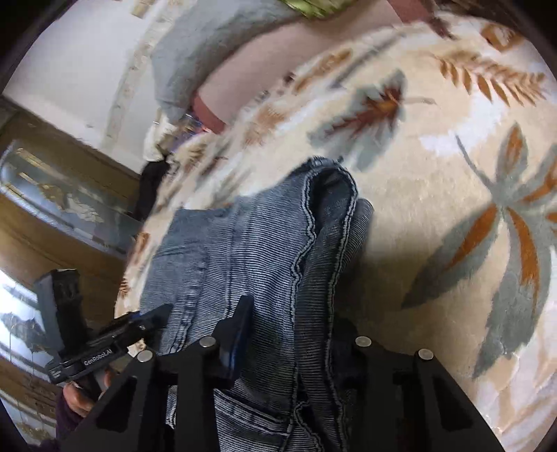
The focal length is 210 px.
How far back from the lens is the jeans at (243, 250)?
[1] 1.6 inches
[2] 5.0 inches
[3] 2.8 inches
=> [2]
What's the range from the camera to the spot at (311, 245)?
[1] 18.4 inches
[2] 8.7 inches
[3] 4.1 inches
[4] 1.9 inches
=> [3]
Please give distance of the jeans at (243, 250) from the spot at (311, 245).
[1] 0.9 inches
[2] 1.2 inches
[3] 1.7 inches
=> [3]
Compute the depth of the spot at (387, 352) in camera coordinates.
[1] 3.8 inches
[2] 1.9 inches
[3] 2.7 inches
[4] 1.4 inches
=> [3]
